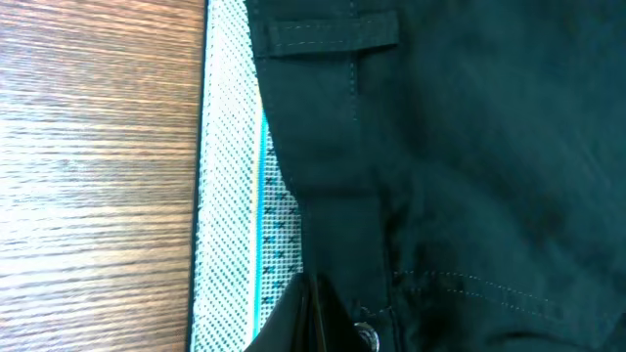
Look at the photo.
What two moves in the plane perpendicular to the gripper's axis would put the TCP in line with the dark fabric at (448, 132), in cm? 6.3 right and 2.6 up
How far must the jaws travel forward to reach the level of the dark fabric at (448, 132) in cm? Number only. 7.0
